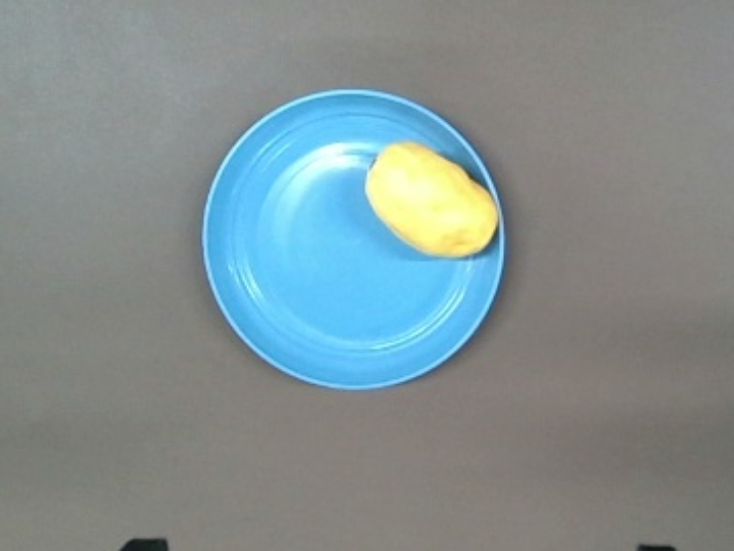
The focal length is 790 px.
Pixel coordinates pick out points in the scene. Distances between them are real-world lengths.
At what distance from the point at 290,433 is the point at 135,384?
4.51 inches

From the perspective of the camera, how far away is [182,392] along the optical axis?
578 mm

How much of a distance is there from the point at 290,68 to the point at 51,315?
0.789 feet

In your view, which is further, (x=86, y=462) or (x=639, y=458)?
(x=86, y=462)

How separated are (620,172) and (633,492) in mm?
232

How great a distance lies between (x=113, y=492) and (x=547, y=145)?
15.63 inches

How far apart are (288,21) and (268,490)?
32.9cm

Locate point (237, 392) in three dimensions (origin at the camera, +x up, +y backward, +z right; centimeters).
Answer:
(-8.3, -57.5, -9.0)

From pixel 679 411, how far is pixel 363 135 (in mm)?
295

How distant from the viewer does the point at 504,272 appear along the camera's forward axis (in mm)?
543

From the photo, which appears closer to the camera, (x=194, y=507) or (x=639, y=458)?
(x=639, y=458)

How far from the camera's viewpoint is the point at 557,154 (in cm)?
52.9

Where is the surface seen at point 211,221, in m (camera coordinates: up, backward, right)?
(0.036, -0.538, -0.101)

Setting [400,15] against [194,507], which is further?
[194,507]

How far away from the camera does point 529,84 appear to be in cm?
52.4

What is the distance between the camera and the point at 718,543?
554mm

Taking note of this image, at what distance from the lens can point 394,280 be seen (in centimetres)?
54.6

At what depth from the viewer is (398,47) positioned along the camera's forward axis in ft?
1.74

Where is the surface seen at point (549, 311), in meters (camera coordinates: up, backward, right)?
(-0.025, -0.544, 0.128)

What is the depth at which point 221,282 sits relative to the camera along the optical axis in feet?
1.79

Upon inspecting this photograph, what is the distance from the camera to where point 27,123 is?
562 mm
